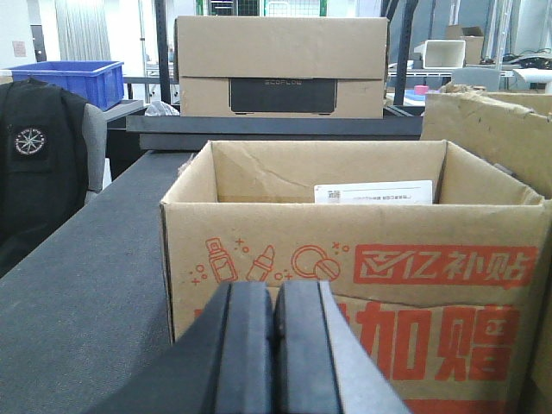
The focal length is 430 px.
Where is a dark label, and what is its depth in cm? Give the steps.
Pixel: (283, 97)
Opposite edges: (230, 95), (335, 96)
Size in pixels = sqrt((335 - 230)**2 + (96 - 95)**2) = 105 px
Actual size ~ 26.0 cm
Depth = focal length * actual size / size in pixels = 430 * 26.0 / 105 = 106.5 cm
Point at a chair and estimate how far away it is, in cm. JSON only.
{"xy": [43, 165], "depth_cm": 98.4}
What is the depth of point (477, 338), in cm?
24.3
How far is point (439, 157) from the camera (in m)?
0.368
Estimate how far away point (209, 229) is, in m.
0.225
